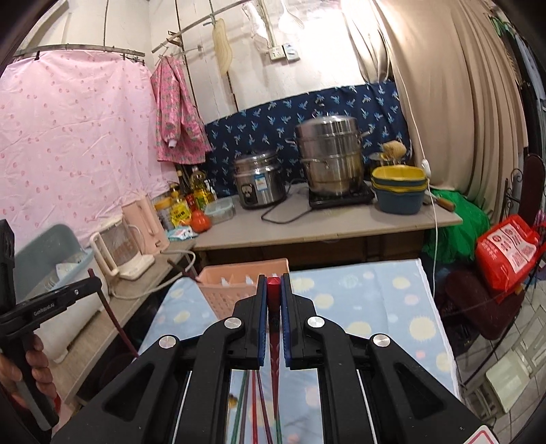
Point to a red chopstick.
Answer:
(273, 328)

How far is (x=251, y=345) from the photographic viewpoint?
0.223 ft

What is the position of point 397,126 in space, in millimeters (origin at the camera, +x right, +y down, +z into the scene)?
(625, -521, 849)

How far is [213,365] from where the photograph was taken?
5.2 cm

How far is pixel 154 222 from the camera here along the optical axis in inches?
28.00

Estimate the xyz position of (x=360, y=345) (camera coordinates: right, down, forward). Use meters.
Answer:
(0.032, 0.044, 0.067)

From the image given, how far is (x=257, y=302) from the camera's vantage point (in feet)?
0.303

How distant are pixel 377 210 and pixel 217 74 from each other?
4.133 ft

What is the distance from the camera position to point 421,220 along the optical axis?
0.612 m

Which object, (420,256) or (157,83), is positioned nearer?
(420,256)

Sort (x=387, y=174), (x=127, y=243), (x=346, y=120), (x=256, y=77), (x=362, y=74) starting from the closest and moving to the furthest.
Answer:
(x=127, y=243)
(x=346, y=120)
(x=387, y=174)
(x=362, y=74)
(x=256, y=77)

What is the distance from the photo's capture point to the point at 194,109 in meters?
1.039

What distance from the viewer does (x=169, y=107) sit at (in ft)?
3.105

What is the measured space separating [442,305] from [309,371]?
0.840 metres

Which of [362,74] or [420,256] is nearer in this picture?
[420,256]

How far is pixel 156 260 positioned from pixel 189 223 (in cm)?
29.4

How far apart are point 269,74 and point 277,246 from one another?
1027 millimetres

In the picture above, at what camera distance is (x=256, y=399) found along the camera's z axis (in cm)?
27.9
